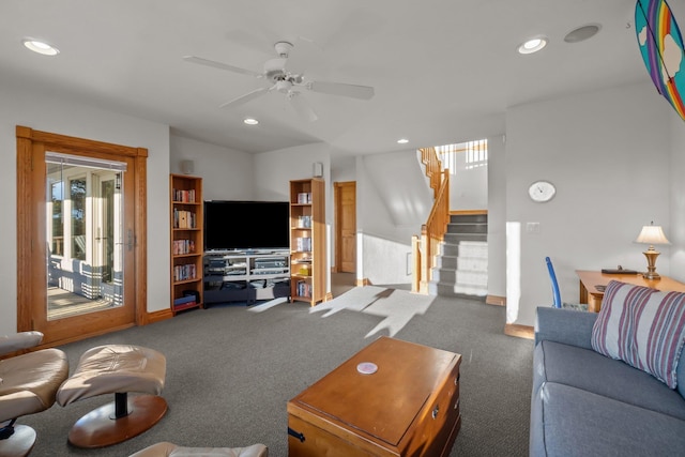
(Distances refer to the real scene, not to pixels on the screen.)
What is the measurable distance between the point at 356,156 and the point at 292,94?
152 inches

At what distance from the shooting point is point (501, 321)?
3.90 metres

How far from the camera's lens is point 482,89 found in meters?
3.08

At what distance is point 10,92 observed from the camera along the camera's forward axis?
298cm

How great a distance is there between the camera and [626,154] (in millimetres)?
3008

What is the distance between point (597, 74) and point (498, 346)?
2622 mm

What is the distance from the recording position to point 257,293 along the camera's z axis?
4.87 m

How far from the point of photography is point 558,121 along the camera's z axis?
3273 millimetres

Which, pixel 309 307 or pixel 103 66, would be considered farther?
pixel 309 307

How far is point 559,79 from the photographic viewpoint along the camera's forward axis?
113 inches

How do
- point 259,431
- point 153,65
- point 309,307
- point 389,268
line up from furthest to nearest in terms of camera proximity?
point 389,268
point 309,307
point 153,65
point 259,431

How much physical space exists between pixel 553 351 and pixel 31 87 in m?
4.82

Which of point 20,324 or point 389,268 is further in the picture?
point 389,268

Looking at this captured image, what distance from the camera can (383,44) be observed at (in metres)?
2.29

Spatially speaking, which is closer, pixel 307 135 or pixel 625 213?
pixel 625 213

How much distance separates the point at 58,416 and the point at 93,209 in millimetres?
2366

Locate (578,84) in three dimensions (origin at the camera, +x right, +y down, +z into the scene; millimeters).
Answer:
(2189, -1340, 2951)

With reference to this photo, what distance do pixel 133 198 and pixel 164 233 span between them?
559mm

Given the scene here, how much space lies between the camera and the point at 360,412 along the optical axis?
4.45 ft

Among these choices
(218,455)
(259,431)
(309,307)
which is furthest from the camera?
(309,307)

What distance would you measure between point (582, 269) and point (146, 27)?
4.26 metres

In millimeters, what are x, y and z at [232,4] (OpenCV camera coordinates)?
(-649, -1323, 1883)

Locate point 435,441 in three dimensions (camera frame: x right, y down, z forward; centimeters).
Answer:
(43, 100, 149)
